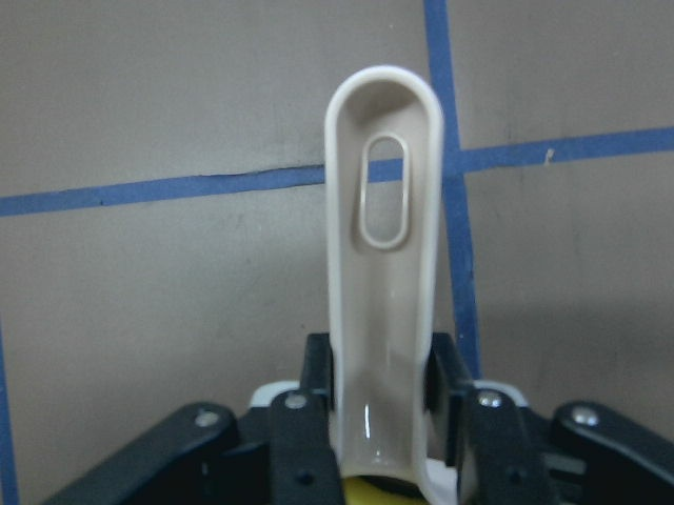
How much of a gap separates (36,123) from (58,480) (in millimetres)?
179

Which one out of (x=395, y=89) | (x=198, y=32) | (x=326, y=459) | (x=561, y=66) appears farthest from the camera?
(x=198, y=32)

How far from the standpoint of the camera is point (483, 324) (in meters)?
0.21

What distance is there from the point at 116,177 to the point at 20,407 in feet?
0.41

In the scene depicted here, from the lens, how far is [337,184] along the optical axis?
138 millimetres

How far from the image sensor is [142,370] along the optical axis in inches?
9.26

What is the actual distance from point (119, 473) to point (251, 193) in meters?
0.16

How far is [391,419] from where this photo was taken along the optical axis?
159 mm

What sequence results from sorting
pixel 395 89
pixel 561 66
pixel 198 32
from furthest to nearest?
pixel 198 32
pixel 561 66
pixel 395 89

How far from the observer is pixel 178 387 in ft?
0.76

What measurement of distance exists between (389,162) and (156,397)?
0.16 m

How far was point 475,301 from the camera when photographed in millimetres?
213

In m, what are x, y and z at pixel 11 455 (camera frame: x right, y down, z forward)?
(-0.166, 0.103, 0.243)

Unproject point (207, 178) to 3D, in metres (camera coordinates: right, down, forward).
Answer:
(-0.064, -0.034, 0.233)

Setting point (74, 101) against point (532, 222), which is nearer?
point (532, 222)

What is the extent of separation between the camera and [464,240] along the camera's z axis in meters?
0.21

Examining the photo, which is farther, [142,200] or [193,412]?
[142,200]

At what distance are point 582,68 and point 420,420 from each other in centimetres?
16.4

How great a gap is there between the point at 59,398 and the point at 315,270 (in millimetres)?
144

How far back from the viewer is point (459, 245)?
8.45 inches

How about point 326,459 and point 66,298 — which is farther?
point 66,298

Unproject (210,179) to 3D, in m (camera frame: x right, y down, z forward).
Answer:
(-0.063, -0.034, 0.233)

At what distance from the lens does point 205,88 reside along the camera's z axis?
0.23 meters
